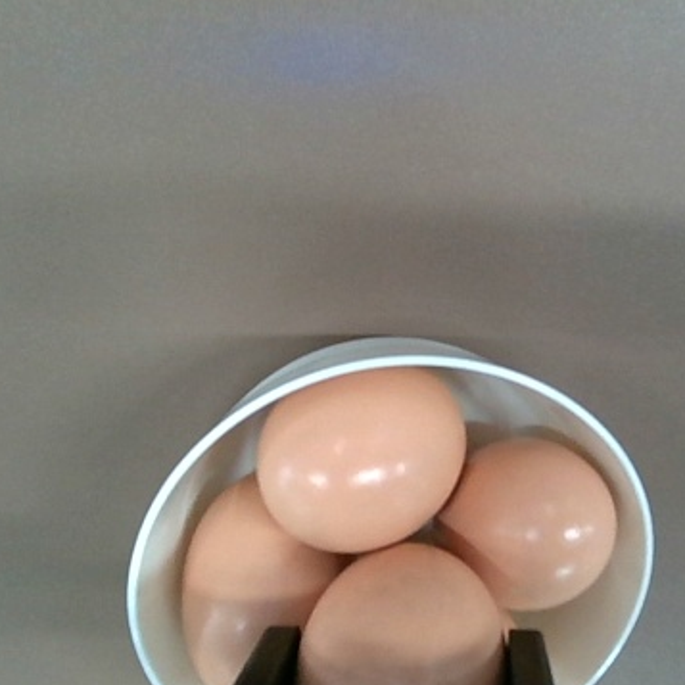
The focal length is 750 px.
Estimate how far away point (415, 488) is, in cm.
15.4
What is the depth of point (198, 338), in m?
0.18
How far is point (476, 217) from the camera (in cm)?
18.1
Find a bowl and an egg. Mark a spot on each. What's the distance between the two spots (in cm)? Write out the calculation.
Bowl: at (503, 401), depth ≈ 18.3 cm
Egg: at (363, 449), depth ≈ 14.8 cm
Difference across the image ≈ 3.1 cm
Depth difference = 18.3 − 14.8 = 3.5 cm
Distance = √(difference across the image² + depth difference²) = √(3.1² + 3.5²) = 4.7 cm
